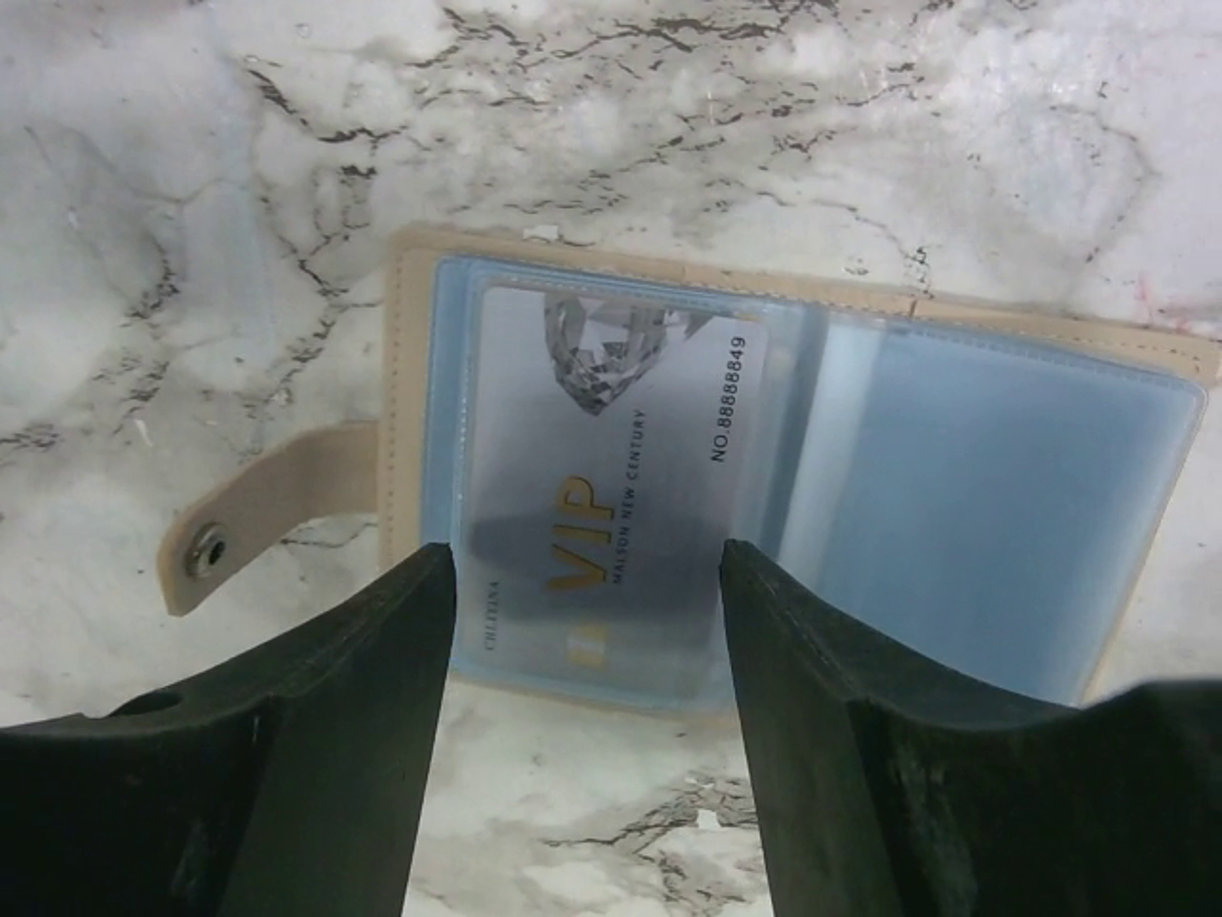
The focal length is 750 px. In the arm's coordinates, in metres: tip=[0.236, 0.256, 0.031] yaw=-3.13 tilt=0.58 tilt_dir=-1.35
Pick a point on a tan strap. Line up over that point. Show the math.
Tan strap: at (316, 476)
Going straight down, the gripper lands at: (593, 543)
Gap right in the image ≈ -0.057 m
Gap up in the image ≈ 0.015 m
Image right, in the arm's axes = (cos(yaw), sin(yaw)) = (cos(-3.13), sin(-3.13)) = (-1.000, -0.012)
Image up, in the arm's axes = (-sin(yaw), cos(yaw)) = (0.012, -1.000)
Move = gap right × image right + gap up × image up = -0.057 × (-1.000, -0.012) + 0.015 × (0.012, -1.000) = (0.057, -0.014) m
Goal = tip + move = (0.236, 0.256) + (0.057, -0.014) = (0.293, 0.242) m
Distance to move = √(0.057² + (-0.014)²) = 0.059 m
Already lined up (within 0.02 m)? 0.059 ≥ 0.02, so no
